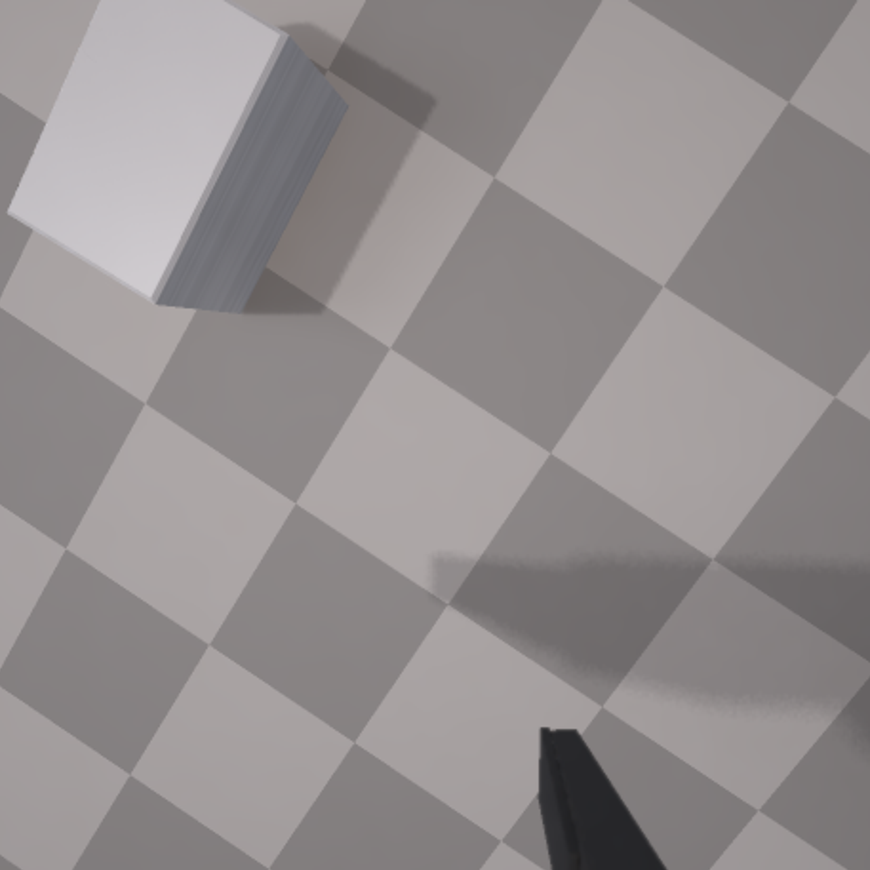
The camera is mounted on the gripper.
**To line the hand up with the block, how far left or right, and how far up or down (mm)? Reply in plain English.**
25 mm to the left and 96 mm up in the gripper's frame.

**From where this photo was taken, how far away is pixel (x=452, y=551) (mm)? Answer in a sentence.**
That's 215 mm.

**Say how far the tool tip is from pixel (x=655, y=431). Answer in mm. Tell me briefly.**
Approximately 137 mm.

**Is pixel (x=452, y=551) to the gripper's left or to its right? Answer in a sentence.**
For pixel (x=452, y=551), it's right.

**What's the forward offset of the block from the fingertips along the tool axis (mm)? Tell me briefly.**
Roughly 74 mm.

